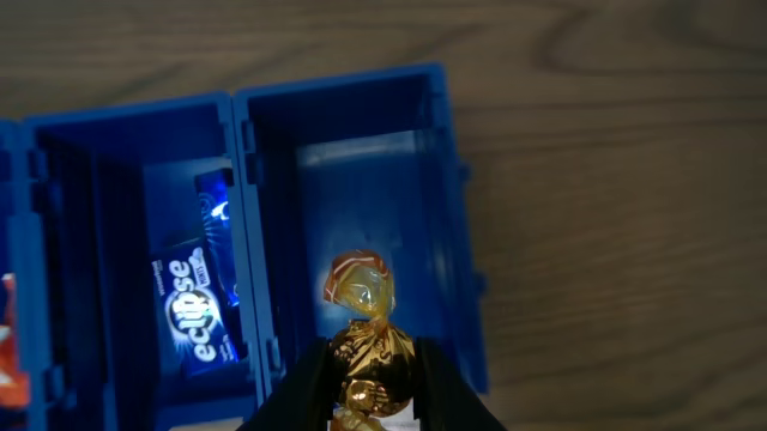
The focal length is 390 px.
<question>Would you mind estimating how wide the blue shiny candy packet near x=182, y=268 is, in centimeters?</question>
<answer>4 centimeters</answer>
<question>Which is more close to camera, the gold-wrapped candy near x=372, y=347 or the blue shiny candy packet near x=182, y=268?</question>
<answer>the gold-wrapped candy</answer>
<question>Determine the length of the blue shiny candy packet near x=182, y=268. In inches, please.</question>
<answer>3 inches</answer>
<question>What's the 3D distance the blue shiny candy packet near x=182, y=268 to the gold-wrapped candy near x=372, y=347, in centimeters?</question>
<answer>19 centimeters</answer>
